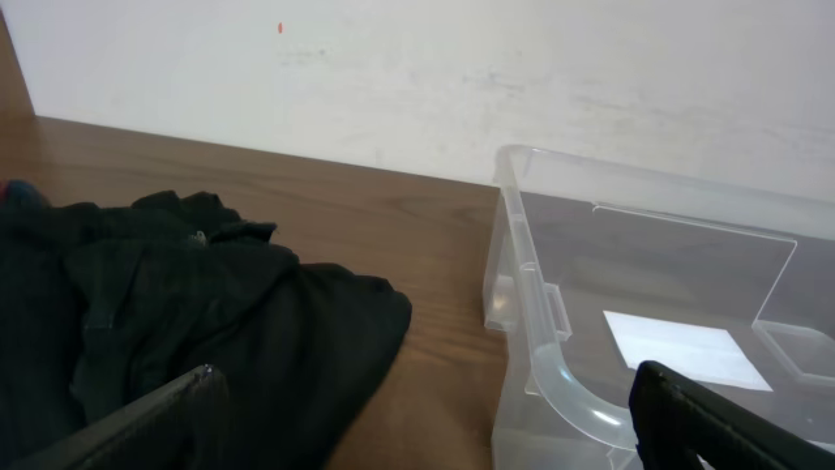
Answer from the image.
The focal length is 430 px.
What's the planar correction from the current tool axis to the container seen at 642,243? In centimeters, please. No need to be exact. 21 cm to the right, 11 cm down
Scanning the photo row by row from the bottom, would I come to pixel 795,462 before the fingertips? yes
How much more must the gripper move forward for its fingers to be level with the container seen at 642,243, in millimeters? 279 mm
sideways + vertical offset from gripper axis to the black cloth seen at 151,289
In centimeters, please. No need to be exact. 16 cm to the left, 6 cm down
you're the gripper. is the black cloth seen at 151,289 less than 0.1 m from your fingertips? no
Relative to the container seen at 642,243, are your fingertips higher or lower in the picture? lower
